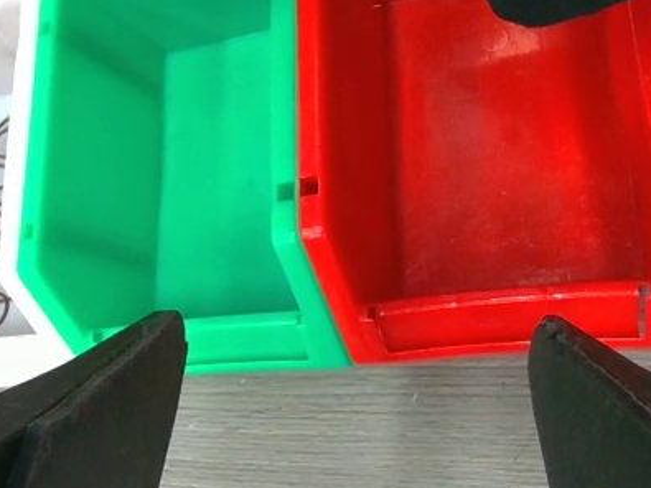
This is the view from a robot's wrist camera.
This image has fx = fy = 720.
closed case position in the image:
Not in frame.
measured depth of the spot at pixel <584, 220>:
27.5 cm.
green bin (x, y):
<172, 154>
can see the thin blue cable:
False.
